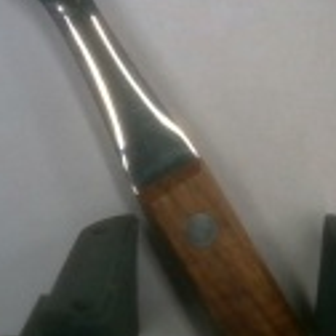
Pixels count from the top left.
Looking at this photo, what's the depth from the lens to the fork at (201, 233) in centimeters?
9.6 centimetres
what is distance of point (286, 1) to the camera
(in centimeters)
11.0 centimetres
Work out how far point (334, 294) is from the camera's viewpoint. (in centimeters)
8.6 centimetres
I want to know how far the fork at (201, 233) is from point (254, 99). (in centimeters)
2.9 centimetres
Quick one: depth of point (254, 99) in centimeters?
11.0 centimetres
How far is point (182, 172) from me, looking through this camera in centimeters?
9.7 centimetres
